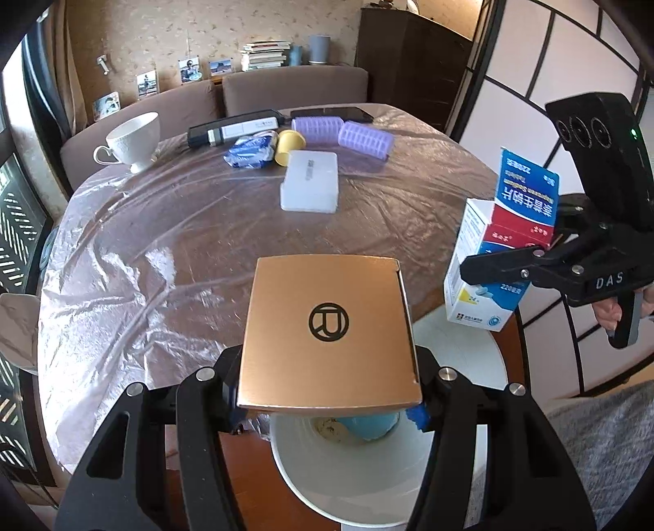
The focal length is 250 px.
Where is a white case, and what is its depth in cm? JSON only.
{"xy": [311, 186], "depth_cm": 21.9}
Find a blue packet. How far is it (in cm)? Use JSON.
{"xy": [249, 153], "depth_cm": 24.6}
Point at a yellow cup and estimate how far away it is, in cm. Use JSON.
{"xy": [288, 145], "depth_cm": 26.2}
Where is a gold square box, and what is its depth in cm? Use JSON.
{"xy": [329, 331], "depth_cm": 7.0}
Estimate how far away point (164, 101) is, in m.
0.83
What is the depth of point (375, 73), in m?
1.27
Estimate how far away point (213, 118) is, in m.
1.04
